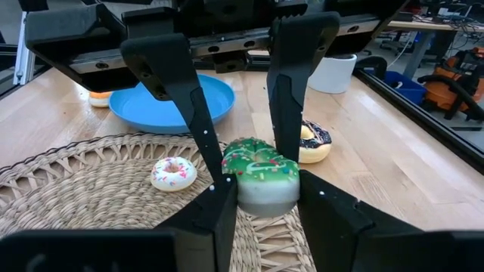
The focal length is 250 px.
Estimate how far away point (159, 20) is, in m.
0.11
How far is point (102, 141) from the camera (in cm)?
31.5
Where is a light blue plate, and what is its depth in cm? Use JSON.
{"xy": [152, 115], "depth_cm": 38.4}
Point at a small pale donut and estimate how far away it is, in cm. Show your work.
Pixel: (174, 172)
Opposite edges: (151, 174), (196, 174)
Size in pixels = 196 − 151 = 45 px
Actual size ≈ 4.6 cm
Distance = focal length × actual size / size in pixels = 250 × 4.6 / 45 = 25.6 cm
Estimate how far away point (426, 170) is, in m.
0.34
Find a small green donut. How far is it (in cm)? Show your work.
Pixel: (266, 172)
Opposite edges: (237, 177), (299, 177)
Size in pixels = 299 − 237 = 62 px
Actual size ≈ 2.5 cm
Distance = focal length × actual size / size in pixels = 250 × 2.5 / 62 = 10.1 cm
